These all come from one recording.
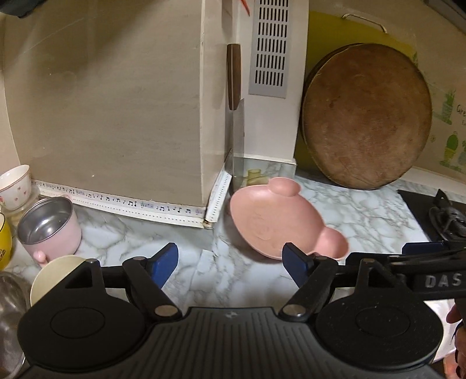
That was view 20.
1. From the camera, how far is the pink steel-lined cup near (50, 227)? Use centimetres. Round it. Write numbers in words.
thirty centimetres
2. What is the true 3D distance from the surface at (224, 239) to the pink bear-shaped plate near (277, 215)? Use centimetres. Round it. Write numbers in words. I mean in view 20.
twelve centimetres
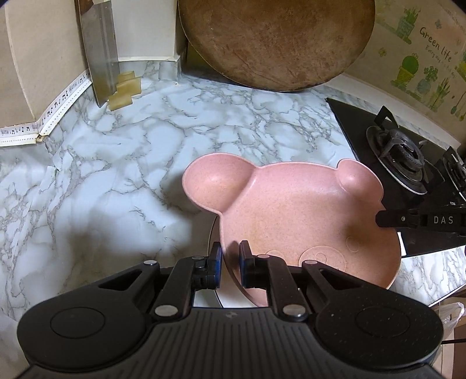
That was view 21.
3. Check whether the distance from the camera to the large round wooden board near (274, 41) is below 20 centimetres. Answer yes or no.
no
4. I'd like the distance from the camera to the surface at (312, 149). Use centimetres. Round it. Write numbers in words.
thirty-four centimetres
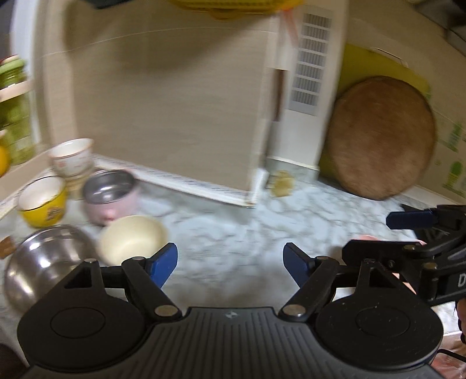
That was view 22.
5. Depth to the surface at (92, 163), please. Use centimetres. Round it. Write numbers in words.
forty-five centimetres
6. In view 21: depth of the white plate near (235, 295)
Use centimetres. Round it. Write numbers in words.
seventeen centimetres
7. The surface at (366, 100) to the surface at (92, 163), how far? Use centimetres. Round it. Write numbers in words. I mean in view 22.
seventy centimetres
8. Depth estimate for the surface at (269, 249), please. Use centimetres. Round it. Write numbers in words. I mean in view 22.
forty centimetres
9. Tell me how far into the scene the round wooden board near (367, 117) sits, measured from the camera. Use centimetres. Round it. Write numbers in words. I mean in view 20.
forty centimetres
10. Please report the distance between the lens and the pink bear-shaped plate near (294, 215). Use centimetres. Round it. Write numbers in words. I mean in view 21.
twenty-one centimetres
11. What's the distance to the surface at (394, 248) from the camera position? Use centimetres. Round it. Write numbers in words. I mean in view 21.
seventeen centimetres
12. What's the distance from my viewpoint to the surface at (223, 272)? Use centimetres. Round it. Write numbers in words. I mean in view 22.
thirty-four centimetres
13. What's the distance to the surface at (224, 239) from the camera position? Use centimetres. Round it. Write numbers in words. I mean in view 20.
thirty-six centimetres
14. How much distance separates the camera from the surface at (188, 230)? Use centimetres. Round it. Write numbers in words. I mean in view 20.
thirty-one centimetres
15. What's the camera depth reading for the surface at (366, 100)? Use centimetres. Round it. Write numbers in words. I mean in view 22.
forty-four centimetres
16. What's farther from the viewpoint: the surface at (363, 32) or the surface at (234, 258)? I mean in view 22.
the surface at (363, 32)
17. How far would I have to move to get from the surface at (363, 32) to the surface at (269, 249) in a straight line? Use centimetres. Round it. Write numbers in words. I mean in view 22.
seventy centimetres
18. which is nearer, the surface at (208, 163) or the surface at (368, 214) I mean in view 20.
the surface at (208, 163)
